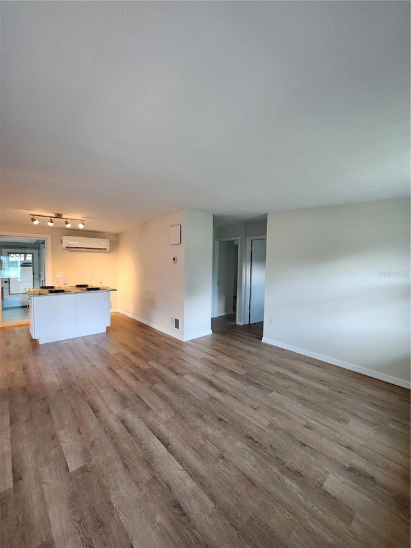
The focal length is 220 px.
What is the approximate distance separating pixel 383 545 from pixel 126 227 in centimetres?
608

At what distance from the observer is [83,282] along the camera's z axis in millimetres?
6254

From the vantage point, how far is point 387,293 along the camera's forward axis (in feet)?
9.78

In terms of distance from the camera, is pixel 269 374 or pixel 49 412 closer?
pixel 49 412

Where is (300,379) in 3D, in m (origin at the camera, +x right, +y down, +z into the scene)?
(1.27, 1.42, 2.93)

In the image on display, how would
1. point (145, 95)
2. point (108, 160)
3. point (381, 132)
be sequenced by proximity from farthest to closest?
1. point (108, 160)
2. point (381, 132)
3. point (145, 95)

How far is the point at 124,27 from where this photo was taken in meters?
0.89

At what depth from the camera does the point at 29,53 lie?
100 cm

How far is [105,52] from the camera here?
3.27ft

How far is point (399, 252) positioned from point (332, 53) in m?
2.87

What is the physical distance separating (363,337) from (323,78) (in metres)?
3.30

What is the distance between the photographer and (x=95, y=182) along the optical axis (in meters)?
2.61

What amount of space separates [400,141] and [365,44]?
1.03 metres

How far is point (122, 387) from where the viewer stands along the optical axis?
8.74ft

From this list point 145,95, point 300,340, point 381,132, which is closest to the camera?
point 145,95

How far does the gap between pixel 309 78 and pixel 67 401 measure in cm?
337

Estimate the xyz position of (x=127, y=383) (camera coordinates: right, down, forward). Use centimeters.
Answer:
(-99, 138, 275)

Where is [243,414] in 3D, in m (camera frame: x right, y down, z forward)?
(0.39, 1.43, 2.22)

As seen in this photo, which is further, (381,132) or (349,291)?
(349,291)

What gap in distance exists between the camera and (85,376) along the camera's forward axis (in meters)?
2.90

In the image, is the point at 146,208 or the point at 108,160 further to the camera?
the point at 146,208

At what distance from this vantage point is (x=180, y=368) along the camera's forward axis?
315cm

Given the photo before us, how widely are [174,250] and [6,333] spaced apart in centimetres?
402
